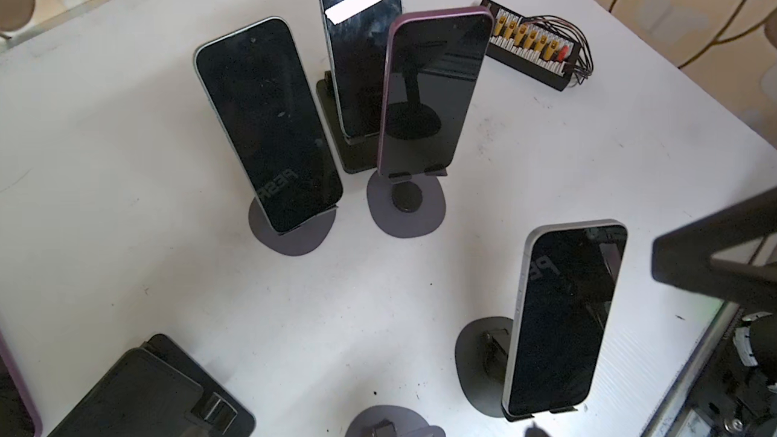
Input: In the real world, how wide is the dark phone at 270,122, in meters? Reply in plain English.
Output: The span of the dark phone at 270,122 from edge to edge is 0.068 m.
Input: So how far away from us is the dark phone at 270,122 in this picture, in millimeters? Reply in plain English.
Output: The z-distance from the camera to the dark phone at 270,122 is 302 mm.
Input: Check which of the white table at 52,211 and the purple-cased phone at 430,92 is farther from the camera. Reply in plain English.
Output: Of the white table at 52,211 and the purple-cased phone at 430,92, the one with the larger depth is the white table.
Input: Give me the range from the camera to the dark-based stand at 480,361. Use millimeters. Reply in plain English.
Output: The distance between the lens and the dark-based stand at 480,361 is 374 mm.
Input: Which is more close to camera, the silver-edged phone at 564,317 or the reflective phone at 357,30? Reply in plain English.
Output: Looking at the silver-edged phone at 564,317 and the reflective phone at 357,30, the camera sits closer to the silver-edged phone.
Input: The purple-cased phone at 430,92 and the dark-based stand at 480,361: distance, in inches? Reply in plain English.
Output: The Euclidean distance from the purple-cased phone at 430,92 to the dark-based stand at 480,361 measures 9.1 in.
